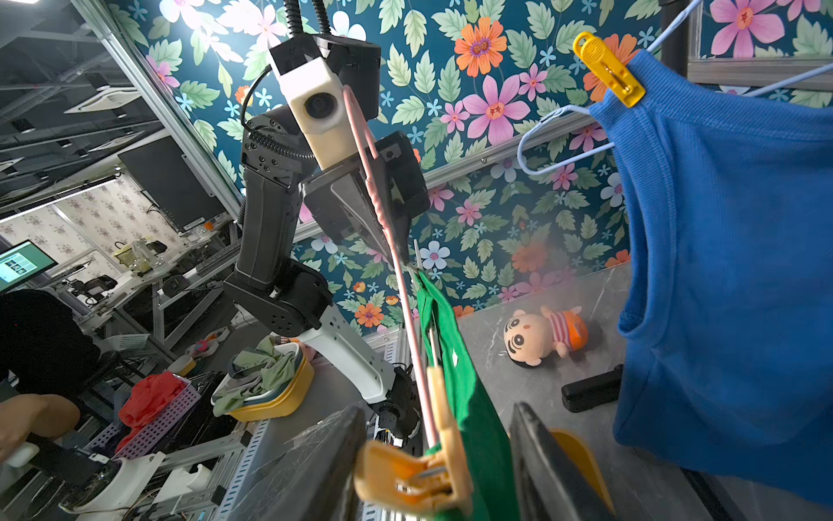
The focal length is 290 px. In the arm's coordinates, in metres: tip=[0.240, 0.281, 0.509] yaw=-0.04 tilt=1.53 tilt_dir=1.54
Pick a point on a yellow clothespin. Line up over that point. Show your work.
Yellow clothespin: at (608, 69)
Where the gripper would land: below the image
Error right in the image: about 0.138 m
Error up in the image: about 0.160 m
Image right, in the arm's axes = (cos(yaw), sin(yaw)) = (cos(-0.04), sin(-0.04)) = (0.999, -0.040)
Image up, in the arm's axes = (-sin(yaw), cos(yaw)) = (0.040, 0.999)
Move = error right * image right + error up * image up = 0.138 * (0.999, -0.040) + 0.160 * (0.040, 0.999) = (0.144, 0.154) m
New position = tip + move = (0.240, 0.281) + (0.144, 0.154) = (0.384, 0.435) m
Distance to move = sqrt(0.144^2 + 0.154^2) = 0.211 m
Lined up to begin with (within 0.02 m)? 0.211 >= 0.02, so no
